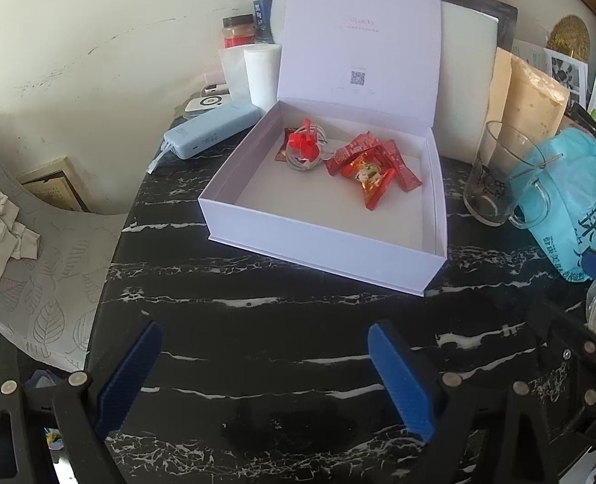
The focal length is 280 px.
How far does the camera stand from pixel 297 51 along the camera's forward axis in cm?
32.5

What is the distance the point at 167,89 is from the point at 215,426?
2.125 feet

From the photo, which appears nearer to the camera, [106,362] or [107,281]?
[106,362]

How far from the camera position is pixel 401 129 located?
13.47 inches

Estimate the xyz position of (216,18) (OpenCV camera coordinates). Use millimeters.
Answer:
(-149, -453, 407)

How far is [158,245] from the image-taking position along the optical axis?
0.913 feet

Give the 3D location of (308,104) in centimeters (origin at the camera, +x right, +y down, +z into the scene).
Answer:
(1.9, -19.3, 35.7)

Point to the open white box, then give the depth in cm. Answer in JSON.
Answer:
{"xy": [312, 239], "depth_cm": 23.2}

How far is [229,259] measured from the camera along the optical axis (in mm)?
269

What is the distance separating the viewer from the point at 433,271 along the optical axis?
0.213 metres

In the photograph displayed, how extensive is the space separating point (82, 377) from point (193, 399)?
6.04 inches

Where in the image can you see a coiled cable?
(321, 135)

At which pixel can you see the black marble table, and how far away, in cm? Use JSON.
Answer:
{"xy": [276, 357], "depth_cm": 21.1}

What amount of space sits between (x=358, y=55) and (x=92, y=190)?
845mm

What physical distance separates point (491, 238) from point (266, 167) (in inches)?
11.99

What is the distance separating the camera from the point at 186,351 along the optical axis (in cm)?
21.0

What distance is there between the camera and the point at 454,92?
0.307 m

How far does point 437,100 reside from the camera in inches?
12.62

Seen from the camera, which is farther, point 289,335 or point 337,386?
point 289,335
